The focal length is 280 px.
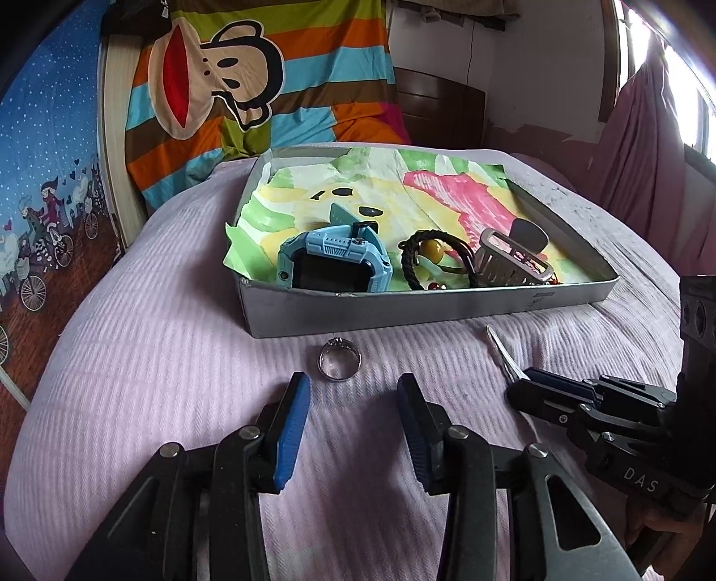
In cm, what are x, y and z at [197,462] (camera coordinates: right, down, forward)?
(-4.5, 4.4, 6.1)

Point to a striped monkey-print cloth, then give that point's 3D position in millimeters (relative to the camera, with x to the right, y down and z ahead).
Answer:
[250, 90], at (-465, -1004, 879)

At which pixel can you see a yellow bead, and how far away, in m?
[432,253], 0.166 m

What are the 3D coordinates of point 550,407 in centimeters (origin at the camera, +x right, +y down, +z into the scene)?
(10.0, 4.9, 10.8)

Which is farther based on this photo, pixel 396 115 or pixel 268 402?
pixel 396 115

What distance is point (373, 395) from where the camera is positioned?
4.40 inches

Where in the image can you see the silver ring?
[339, 363]

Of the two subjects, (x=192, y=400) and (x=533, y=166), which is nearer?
(x=192, y=400)

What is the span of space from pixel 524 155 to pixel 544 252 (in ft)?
3.649

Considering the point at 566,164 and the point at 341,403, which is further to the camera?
the point at 566,164

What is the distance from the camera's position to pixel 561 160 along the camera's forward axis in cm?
86.1

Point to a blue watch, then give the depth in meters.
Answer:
(333, 264), 0.122 meters

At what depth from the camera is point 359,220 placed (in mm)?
179

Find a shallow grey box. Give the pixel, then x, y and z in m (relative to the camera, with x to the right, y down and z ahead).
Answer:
(402,309), at (0.023, -0.001, 0.129)

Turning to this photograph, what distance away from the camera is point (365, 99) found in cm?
102.3

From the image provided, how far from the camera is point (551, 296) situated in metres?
0.155

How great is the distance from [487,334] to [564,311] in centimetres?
9.0

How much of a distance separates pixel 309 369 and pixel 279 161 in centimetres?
26.2

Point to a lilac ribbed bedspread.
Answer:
(179,358)

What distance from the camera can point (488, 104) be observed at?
48.32 inches

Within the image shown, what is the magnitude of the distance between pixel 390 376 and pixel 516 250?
13.9 cm

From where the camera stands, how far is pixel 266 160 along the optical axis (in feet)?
0.840

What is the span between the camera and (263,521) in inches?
2.53
